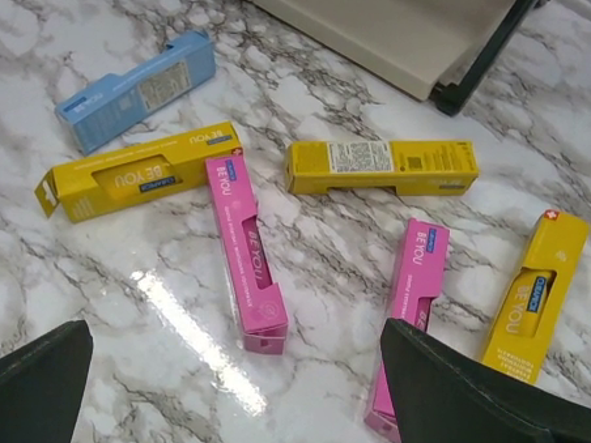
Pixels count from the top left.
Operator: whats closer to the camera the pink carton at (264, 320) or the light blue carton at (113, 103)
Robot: The pink carton.
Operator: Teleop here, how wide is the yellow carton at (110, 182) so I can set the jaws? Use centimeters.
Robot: 4.6 centimeters.
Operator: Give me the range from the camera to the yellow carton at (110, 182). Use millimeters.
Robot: 435 millimeters.
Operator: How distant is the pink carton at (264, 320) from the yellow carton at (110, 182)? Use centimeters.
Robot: 18.3 centimeters.
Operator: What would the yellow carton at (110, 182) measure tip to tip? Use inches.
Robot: 6.9 inches.
